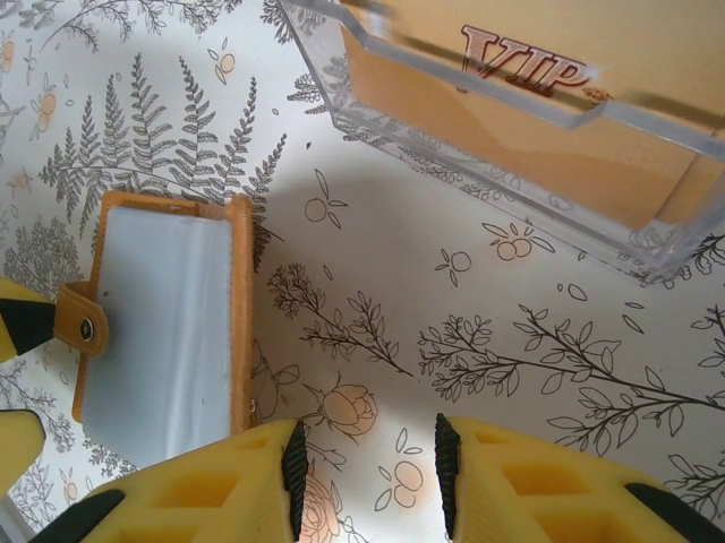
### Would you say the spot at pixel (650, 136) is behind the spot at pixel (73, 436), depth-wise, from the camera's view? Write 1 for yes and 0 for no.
0

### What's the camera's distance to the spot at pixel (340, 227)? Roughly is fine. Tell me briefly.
About 14 cm from the camera.

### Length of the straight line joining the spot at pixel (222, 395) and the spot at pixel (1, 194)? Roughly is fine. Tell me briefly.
Roughly 21 cm in a straight line.

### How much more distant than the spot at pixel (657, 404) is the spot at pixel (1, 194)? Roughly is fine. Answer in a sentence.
I'd say 14 cm.

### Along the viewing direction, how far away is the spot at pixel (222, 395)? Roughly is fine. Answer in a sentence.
I'd estimate 14 cm.

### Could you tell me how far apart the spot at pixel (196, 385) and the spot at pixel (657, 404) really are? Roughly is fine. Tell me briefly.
Looks like 13 cm.

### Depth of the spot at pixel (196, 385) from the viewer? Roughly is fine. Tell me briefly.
Close to 14 cm.

